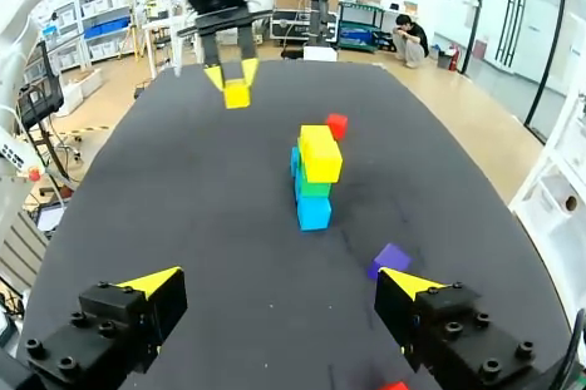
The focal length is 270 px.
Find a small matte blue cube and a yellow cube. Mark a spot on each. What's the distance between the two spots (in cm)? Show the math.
Small matte blue cube: at (314, 210), depth ≈ 27.6 cm
Yellow cube: at (320, 149), depth ≈ 25.3 cm
Offset in the image plane ≈ 6.1 cm
Depth offset = 27.6 − 25.3 = 2.3 cm
Straight-line distance = √(offset in the image plane² + depth offset²) = √(6.1² + 2.3²) = 6.5 cm
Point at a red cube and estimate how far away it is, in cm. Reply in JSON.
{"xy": [336, 122], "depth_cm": 41.3}
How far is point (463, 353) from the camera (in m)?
0.042
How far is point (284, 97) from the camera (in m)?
0.537
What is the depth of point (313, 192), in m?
0.277
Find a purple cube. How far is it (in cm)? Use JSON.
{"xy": [392, 257], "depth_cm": 23.2}
